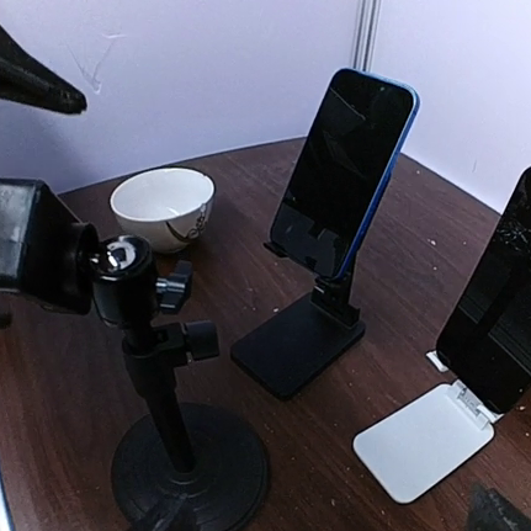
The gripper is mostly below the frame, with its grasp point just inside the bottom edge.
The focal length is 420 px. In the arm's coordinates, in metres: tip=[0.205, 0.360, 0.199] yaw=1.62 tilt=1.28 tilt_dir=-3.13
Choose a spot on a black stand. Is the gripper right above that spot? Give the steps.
Black stand: pixel (290, 350)
Where the gripper would land: below the picture
Offset right in the picture ≈ -0.016 m
Offset up in the picture ≈ 0.208 m
Picture right, in the arm's axes = (cos(yaw), sin(yaw)) = (cos(1.62), sin(1.62)) = (-0.049, 0.999)
Picture up, in the arm's axes = (-sin(yaw), cos(yaw)) = (-0.999, -0.049)
Move = offset right × picture right + offset up × picture up = -0.016 × (-0.049, 0.999) + 0.208 × (-0.999, -0.049) = (-0.207, -0.026) m
Goal = tip + move = (0.205, 0.360) + (-0.207, -0.026) = (-0.002, 0.334) m
Length of the move = √((-0.207)² + (-0.026)²) = 0.209 m
Lined up (within 0.02 m)? 0.209 ≥ 0.02, so no
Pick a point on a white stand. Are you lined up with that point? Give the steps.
White stand: pixel (419, 444)
Where the gripper would land: below the picture
Offset right in the picture ≈ 0.088 m
Offset up in the picture ≈ 0.122 m
Picture right, in the arm's axes = (cos(yaw), sin(yaw)) = (cos(1.62), sin(1.62)) = (-0.049, 0.999)
Picture up, in the arm's axes = (-sin(yaw), cos(yaw)) = (-0.999, -0.049)
Move = offset right × picture right + offset up × picture up = 0.088 × (-0.049, 0.999) + 0.122 × (-0.999, -0.049) = (-0.126, 0.082) m
Goal = tip + move = (0.205, 0.360) + (-0.126, 0.082) = (0.079, 0.442) m
Length of the move = √((-0.126)² + 0.082²) = 0.150 m
Lined up (within 0.02 m)? 0.150 ≥ 0.02, so no
